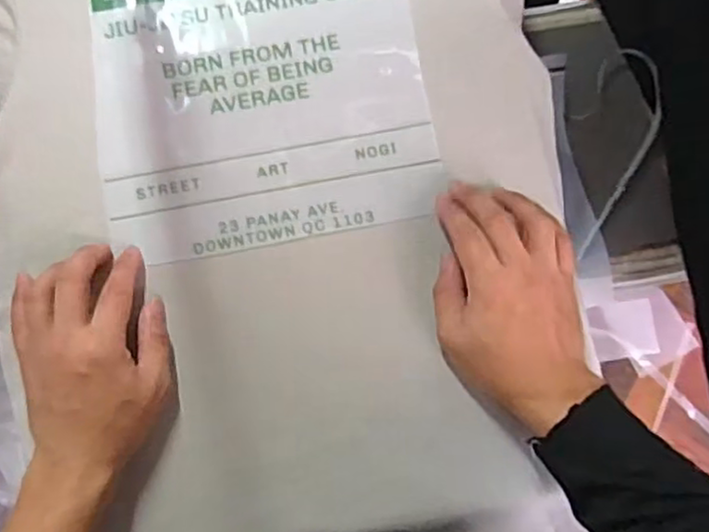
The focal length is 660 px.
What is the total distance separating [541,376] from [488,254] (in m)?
0.08

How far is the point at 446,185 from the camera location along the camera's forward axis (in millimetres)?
505

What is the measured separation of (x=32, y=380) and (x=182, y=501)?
5.08 inches

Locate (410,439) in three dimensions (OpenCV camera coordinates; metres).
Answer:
(0.037, 0.119, 0.473)

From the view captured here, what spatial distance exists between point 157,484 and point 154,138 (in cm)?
24.8

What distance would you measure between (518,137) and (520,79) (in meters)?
0.05

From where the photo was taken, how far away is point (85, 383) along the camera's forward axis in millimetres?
407

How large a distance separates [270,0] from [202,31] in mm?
59

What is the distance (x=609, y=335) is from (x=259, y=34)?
115.4 centimetres

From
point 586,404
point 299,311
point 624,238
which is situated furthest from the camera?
point 624,238

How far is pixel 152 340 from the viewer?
1.456ft

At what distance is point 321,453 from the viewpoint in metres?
0.46

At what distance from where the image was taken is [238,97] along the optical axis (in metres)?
0.50

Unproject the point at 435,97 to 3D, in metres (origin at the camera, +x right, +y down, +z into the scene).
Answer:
(0.060, -0.129, 0.510)

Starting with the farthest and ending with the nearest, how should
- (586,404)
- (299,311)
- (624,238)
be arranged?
(624,238)
(299,311)
(586,404)

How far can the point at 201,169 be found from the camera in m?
0.49

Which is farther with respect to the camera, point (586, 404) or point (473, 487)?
point (473, 487)

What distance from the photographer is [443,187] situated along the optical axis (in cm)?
50.4

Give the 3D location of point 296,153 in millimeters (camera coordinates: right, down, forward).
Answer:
(-45, -86, 496)

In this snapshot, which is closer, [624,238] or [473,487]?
[473,487]

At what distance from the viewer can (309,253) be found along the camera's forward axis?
481mm

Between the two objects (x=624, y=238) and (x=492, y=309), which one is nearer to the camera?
(x=492, y=309)

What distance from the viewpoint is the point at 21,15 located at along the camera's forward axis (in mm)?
487
